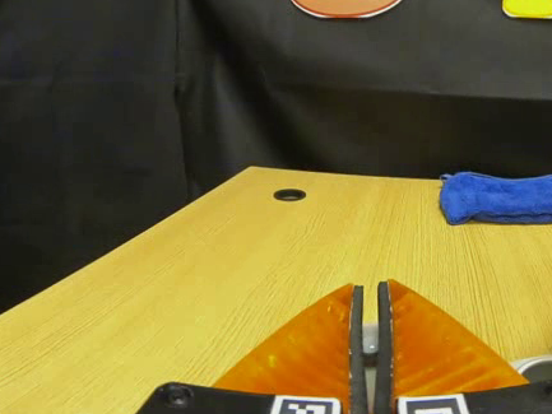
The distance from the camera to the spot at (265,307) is 38.4 centimeters.
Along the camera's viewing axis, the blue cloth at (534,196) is 51.9 centimeters out.
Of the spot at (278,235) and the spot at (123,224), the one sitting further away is the spot at (123,224).
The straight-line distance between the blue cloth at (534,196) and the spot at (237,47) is 69.9 centimeters.
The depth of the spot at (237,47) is 84.6 centimeters.
